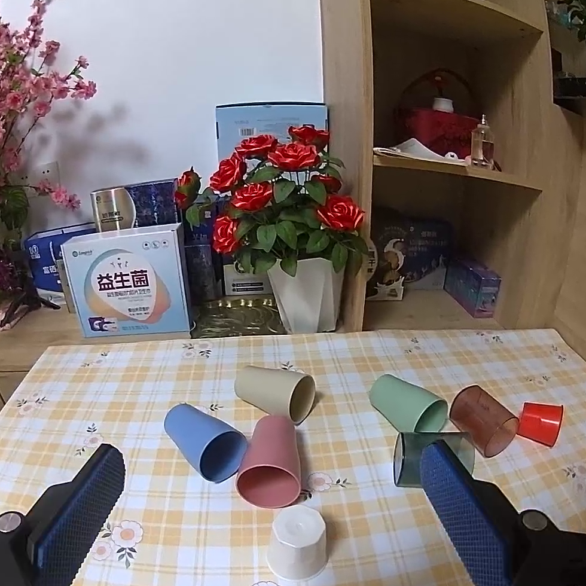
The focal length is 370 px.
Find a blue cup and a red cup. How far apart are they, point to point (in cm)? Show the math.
Blue cup: at (204, 444), depth ≈ 39.7 cm
Red cup: at (540, 423), depth ≈ 41.9 cm
Offset across the image ≈ 46.6 cm
Depth offset = 41.9 - 39.7 = 2.2 cm
Straight-line distance = sqrt(offset across the image^2 + depth offset^2) = sqrt(46.6^2 + 2.2^2) = 46.7 cm
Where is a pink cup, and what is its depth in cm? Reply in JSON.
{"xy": [270, 462], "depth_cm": 37.0}
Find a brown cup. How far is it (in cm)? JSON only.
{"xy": [482, 429], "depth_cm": 42.2}
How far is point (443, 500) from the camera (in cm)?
9.2
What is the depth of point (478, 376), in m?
0.59
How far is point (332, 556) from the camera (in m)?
0.33
